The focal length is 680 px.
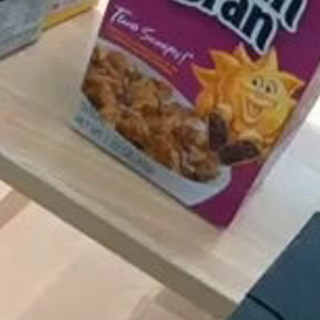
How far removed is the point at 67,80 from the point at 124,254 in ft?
0.28

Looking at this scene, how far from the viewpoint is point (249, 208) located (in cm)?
26.7

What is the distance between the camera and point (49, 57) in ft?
0.98

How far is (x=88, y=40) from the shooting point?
1.037 ft

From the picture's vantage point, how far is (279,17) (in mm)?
202

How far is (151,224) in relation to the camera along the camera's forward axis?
0.808 feet

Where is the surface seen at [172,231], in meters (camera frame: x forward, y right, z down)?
(0.248, 0.006, 0.025)

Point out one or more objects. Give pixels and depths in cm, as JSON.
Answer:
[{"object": "boxes", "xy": [220, 38], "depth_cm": 21.6}]

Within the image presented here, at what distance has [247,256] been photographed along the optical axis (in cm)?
24.9

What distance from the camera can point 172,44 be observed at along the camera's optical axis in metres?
0.23

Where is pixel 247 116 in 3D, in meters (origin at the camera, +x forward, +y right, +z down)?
(0.224, 0.030, -0.015)

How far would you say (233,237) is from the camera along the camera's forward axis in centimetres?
25.3
